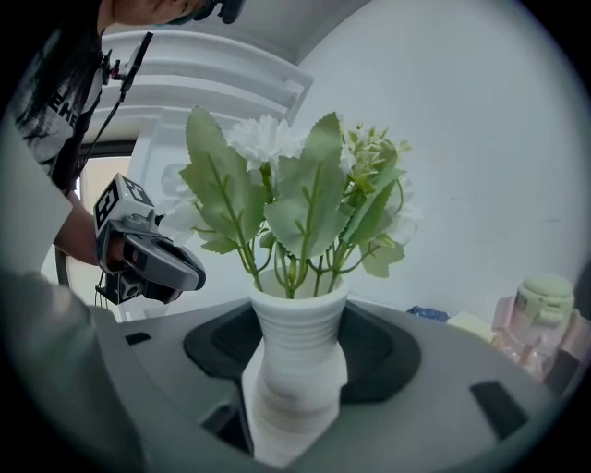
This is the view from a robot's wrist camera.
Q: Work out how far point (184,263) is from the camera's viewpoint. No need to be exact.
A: About 12 cm
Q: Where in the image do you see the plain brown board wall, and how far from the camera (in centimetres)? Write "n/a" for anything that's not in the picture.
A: n/a
